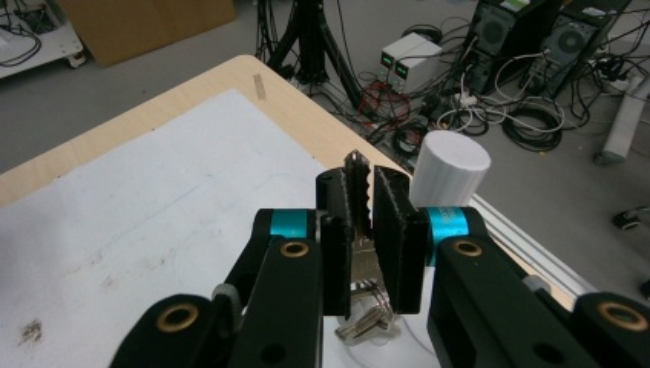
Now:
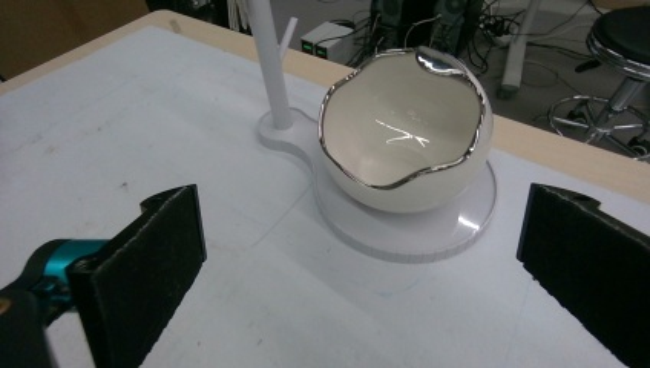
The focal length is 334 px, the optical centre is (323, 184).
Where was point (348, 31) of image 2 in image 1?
[436, 49]
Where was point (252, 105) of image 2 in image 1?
hidden
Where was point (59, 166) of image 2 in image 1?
[114, 315]
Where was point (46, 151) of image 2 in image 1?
[104, 282]
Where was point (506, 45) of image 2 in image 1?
[619, 94]
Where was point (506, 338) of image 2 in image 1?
out of view
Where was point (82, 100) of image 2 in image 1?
[148, 203]
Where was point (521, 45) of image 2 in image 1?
[640, 102]
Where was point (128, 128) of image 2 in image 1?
[194, 270]
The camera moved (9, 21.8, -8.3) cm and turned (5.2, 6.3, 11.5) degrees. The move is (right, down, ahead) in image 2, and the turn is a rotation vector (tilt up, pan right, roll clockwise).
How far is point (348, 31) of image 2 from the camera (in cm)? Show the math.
Match in image 1: (436, 49)
Lens distortion: small
With the camera's turn undone = (436, 49) rotated by (-5.2, -6.3, -11.5) degrees = (369, 71)
Parallax in y = 71 - 31 = 40 px
Pixels from centre = 71 - 184 = -113 px
Depth = (focal length * move down - pixels from centre * move ahead) / parallax = (334 * 21.8 - (-113) * (-8.3)) / 40 = (7281.2 - 937.9) / 40 = 6343.3 / 40 = 158.6 cm
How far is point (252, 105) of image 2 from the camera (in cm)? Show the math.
Match in image 1: hidden, so can't triangulate
Estimated depth: about 41.4 cm
